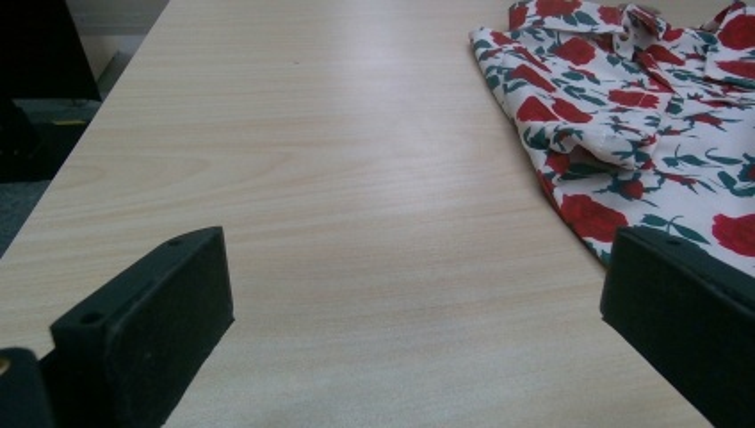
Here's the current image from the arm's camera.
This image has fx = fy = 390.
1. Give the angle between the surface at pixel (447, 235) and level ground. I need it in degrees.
0
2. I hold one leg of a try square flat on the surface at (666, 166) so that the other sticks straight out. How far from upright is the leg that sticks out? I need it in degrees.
5
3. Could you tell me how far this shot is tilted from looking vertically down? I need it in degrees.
47
